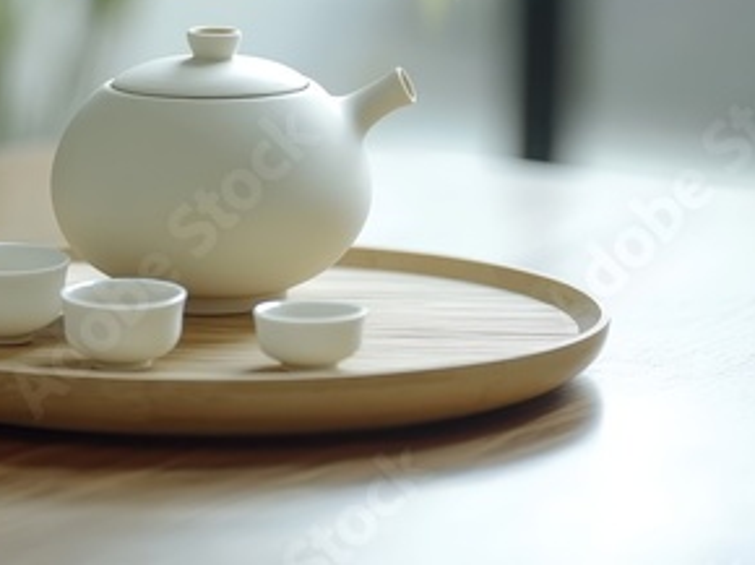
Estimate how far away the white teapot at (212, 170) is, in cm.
102.3
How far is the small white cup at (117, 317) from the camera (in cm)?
95.0
